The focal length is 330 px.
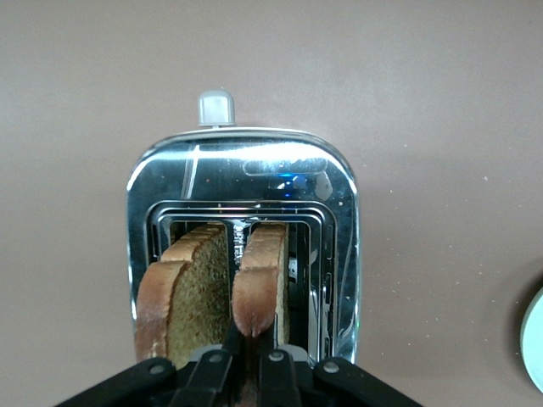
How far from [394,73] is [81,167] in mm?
378

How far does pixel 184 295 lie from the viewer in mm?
189

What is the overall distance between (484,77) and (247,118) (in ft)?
0.852

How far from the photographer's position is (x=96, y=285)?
0.419 meters

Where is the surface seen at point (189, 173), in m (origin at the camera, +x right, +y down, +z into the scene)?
(-0.051, -0.020, 0.198)

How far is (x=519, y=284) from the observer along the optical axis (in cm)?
38.4

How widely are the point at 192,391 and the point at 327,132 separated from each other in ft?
1.046

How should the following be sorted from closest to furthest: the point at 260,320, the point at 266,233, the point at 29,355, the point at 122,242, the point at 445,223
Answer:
1. the point at 260,320
2. the point at 266,233
3. the point at 445,223
4. the point at 122,242
5. the point at 29,355

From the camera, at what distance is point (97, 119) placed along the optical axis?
38.2 cm

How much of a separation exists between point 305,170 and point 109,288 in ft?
1.133

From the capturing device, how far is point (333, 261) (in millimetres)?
204

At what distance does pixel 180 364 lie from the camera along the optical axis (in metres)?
0.188

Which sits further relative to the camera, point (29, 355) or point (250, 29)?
point (29, 355)

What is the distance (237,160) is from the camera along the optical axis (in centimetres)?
19.5

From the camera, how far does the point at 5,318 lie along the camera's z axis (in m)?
0.436

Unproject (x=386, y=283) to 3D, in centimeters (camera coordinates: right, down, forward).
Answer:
(13.5, 9.2, 39.5)

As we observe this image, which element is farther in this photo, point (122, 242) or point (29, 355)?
point (29, 355)
